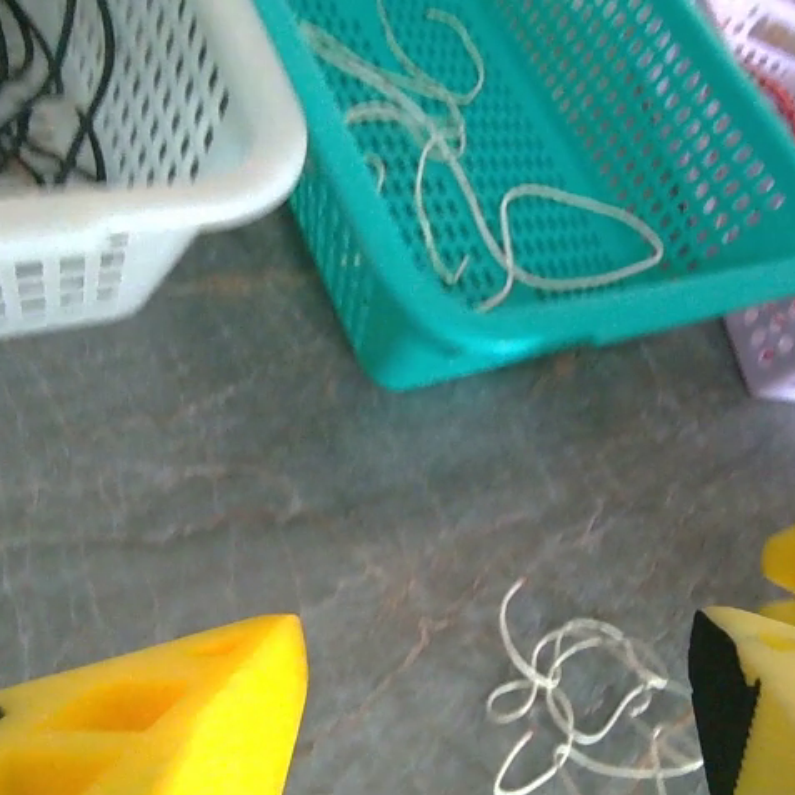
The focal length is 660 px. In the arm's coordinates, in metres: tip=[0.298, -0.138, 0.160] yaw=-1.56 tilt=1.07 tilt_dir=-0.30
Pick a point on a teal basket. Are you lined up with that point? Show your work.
Teal basket: pixel (614, 100)
Where the gripper would land if lowered vertically: (273, 725)
Error right in the image ≈ 0.137 m
Error up in the image ≈ 0.339 m
Image right, in the arm's axes = (cos(yaw), sin(yaw)) = (cos(-1.56), sin(-1.56)) = (0.011, -1.000)
Image up, in the arm's axes = (-sin(yaw), cos(yaw)) = (1.000, 0.011)
Move = error right × image right + error up × image up = 0.137 × (0.011, -1.000) + 0.339 × (1.000, 0.011) = (0.341, -0.133) m
New position = tip + move = (0.298, -0.138) + (0.341, -0.133) = (0.639, -0.271) m
Distance to move = √(0.341² + (-0.133)²) = 0.366 m
Lined up (within 0.02 m)? 0.366 ≥ 0.02, so no
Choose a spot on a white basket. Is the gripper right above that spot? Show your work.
White basket: pixel (199, 120)
Where the gripper would land if lowered vertically: (273, 725)
Error right in the image ≈ -0.066 m
Error up in the image ≈ 0.166 m
Image right, in the arm's axes = (cos(yaw), sin(yaw)) = (cos(-1.56), sin(-1.56)) = (0.011, -1.000)
Image up, in the arm's axes = (-sin(yaw), cos(yaw)) = (1.000, 0.011)
Move = error right × image right + error up × image up = -0.066 × (0.011, -1.000) + 0.166 × (1.000, 0.011) = (0.165, 0.068) m
New position = tip + move = (0.298, -0.138) + (0.165, 0.068) = (0.463, -0.070) m
Distance to move = √(0.165² + 0.068²) = 0.178 m
Lined up (within 0.02 m)? 0.178 ≥ 0.02, so no
